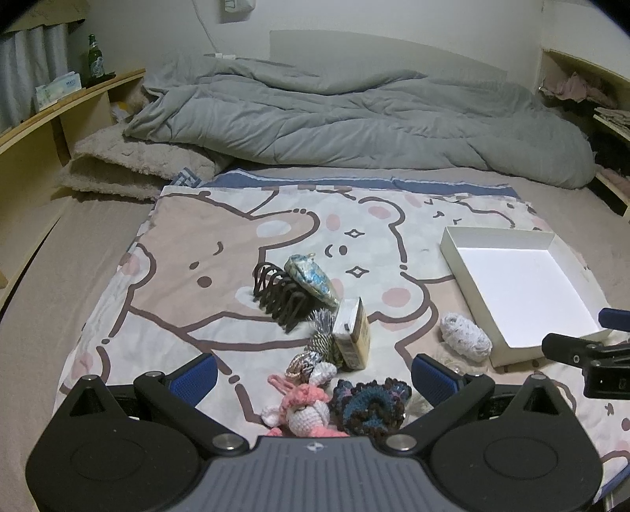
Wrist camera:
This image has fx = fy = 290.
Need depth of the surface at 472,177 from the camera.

77.0 centimeters

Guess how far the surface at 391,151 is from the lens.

76.1 centimeters

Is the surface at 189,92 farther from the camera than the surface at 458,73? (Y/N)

N

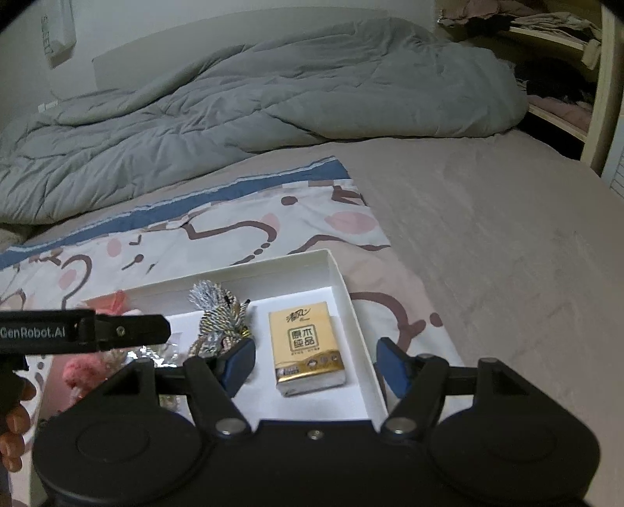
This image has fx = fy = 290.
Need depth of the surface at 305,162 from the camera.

54.1 centimeters

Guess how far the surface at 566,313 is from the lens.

25.6 centimeters

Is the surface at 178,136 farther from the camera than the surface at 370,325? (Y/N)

Y

